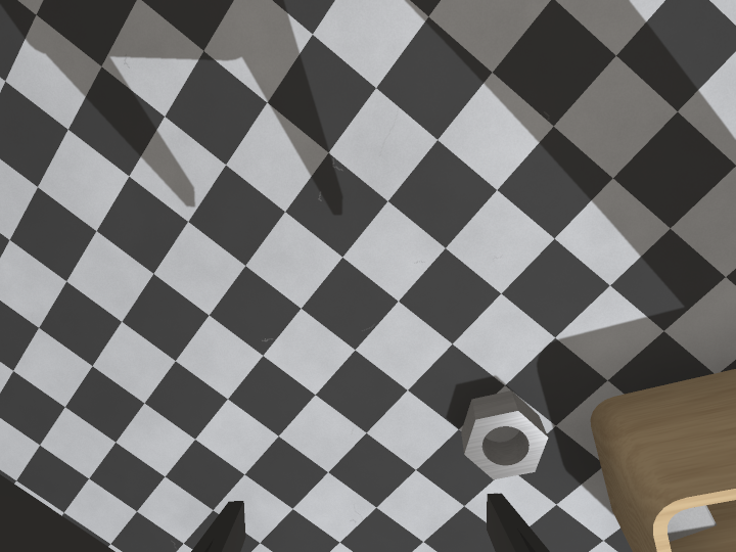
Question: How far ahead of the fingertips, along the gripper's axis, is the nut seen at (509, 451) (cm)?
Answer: roughly 13.0 cm

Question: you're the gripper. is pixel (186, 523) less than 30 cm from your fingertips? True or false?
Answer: true

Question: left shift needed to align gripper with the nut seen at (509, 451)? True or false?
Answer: false

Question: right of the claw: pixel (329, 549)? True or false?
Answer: false

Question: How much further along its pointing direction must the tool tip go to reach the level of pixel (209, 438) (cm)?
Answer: roughly 16.3 cm

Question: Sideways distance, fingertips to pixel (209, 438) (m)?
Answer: 0.095 m left

